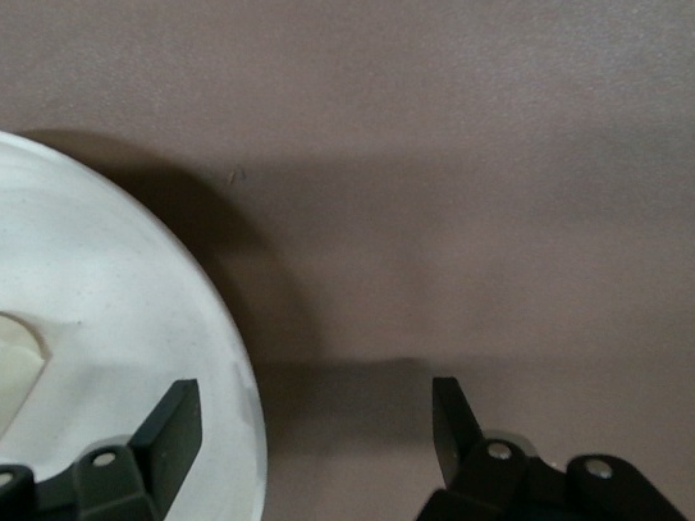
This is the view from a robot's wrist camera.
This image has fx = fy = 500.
Input: Is the plate at pixel (45, 245) to the gripper's left or to its right? Reply in plain English.
Output: Left, no doubt.
Input: how far do I still have to push forward to be even with the plate at pixel (45, 245)
Reply in plain English.
Output: Something like 10 millimeters.
Input: how about the plate at pixel (45, 245), up or down from the gripper axis in the gripper cam? Reply in plain English.
Output: It's up.
